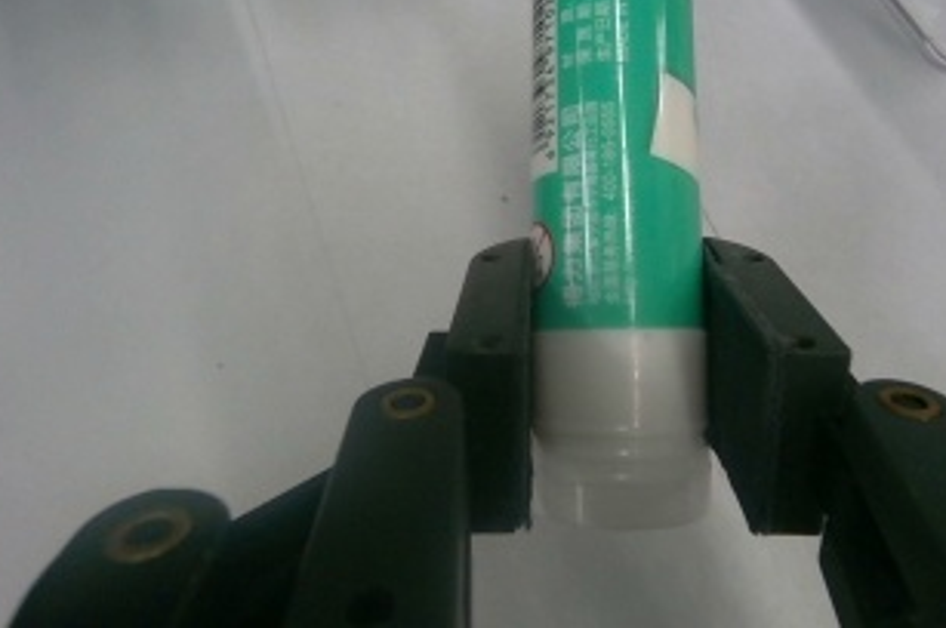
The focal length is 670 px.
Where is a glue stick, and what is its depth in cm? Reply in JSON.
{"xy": [614, 143], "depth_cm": 7.7}
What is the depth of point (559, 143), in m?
0.079
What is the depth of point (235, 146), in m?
0.190
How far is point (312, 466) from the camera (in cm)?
15.6
